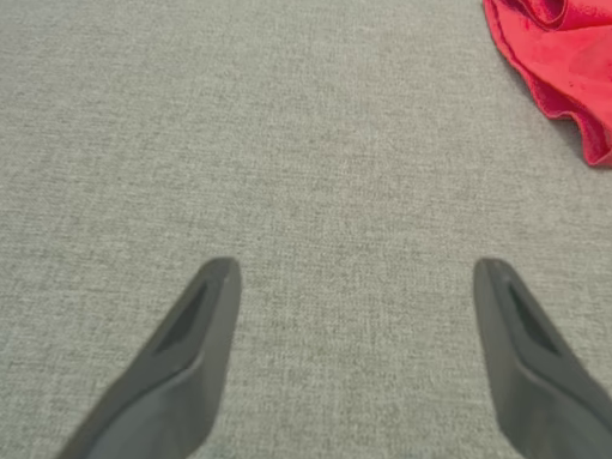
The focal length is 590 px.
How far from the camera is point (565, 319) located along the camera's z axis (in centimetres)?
16.8

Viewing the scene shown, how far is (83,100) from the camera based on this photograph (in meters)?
0.23

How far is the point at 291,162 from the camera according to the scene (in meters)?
0.21

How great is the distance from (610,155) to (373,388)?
13.2 centimetres

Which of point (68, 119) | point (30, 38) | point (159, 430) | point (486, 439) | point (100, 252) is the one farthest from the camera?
point (30, 38)

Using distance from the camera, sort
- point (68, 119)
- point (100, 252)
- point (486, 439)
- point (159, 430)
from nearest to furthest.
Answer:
point (159, 430), point (486, 439), point (100, 252), point (68, 119)

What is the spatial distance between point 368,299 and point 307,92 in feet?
0.34

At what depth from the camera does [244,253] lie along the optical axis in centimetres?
17.9

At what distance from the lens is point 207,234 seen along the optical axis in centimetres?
18.4

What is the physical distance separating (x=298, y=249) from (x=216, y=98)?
8.4 cm

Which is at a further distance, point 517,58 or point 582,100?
point 517,58

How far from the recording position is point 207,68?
9.77 inches

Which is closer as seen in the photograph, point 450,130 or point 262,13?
point 450,130

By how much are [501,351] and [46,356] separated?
0.384ft

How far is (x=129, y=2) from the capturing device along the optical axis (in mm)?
290

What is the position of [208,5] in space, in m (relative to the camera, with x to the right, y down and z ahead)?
(-0.047, -0.110, 0.292)

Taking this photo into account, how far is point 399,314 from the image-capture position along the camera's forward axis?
167 millimetres

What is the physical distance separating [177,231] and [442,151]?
102 mm

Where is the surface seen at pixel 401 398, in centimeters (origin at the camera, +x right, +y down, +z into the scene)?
(2.5, 4.4, 15.0)

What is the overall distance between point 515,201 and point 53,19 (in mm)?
218

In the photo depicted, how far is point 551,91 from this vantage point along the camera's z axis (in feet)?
0.78

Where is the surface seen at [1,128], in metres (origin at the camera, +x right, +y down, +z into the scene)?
(-0.108, -0.036, 0.214)

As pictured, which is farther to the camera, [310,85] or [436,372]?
[310,85]
